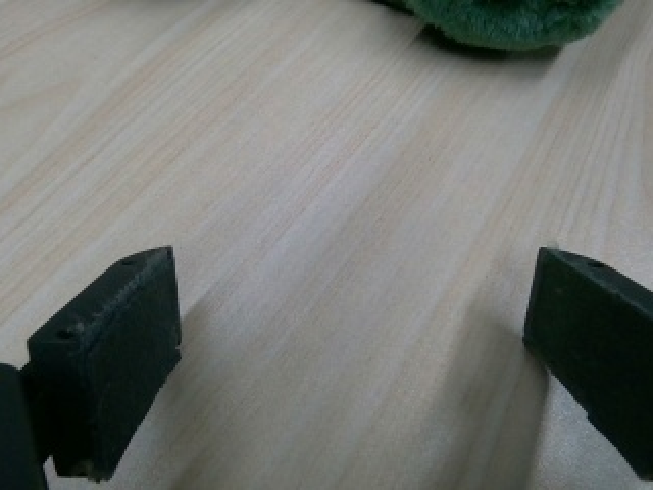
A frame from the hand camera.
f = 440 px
Estimate the camera's range to the surface at x=221, y=229. Measure in m.
0.117 m
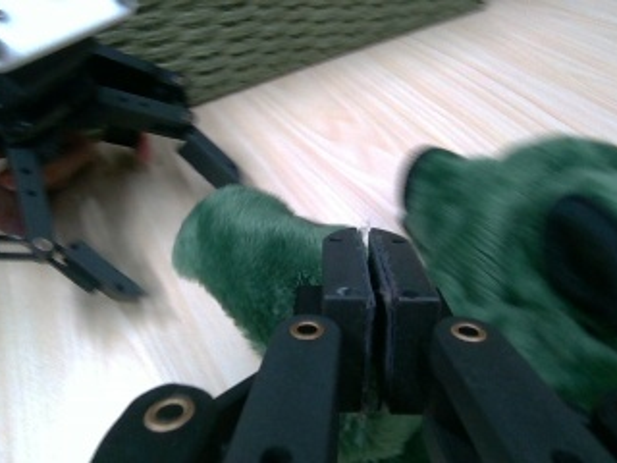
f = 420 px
Estimate the camera's range to the surface at x=442, y=436. Measure in m.
0.066 m
